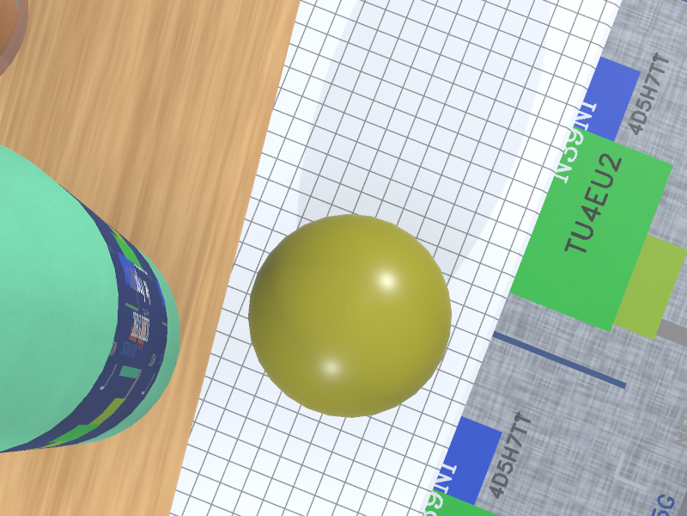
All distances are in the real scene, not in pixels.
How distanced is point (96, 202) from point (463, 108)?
0.134 m

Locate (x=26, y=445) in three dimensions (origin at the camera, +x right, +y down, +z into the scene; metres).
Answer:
(-0.082, 0.048, 0.403)

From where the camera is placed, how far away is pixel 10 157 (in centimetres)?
36.0

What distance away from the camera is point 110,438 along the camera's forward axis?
543 mm

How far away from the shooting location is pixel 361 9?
558 millimetres

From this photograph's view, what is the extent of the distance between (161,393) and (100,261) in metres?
0.173

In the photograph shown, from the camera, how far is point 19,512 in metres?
0.540

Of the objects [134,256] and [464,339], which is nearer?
[134,256]

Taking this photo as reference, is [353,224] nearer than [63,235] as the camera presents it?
No

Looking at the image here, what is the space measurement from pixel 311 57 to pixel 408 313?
118 millimetres

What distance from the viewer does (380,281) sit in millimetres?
484

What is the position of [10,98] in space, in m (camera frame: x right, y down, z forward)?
(-0.118, -0.057, 0.555)

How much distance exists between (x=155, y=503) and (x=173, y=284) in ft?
0.250

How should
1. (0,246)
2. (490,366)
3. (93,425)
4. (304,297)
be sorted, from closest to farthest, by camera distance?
(0,246) < (93,425) < (304,297) < (490,366)

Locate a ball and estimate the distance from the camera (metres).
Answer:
(349, 316), 0.480 metres

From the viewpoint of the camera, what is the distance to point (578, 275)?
1445 millimetres

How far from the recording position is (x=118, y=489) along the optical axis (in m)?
0.541

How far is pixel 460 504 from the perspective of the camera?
4.673 ft
